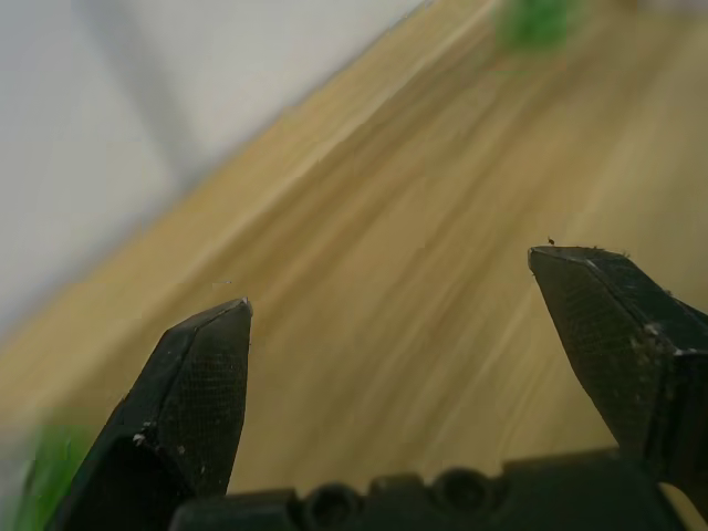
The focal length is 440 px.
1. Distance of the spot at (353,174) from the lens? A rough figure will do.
30 cm.
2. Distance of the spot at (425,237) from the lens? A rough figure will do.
26 cm.
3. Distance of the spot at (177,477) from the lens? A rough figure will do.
7 cm.
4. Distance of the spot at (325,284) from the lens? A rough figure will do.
24 cm.
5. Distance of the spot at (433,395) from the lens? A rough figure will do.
19 cm.
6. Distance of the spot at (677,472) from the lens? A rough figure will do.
6 cm.
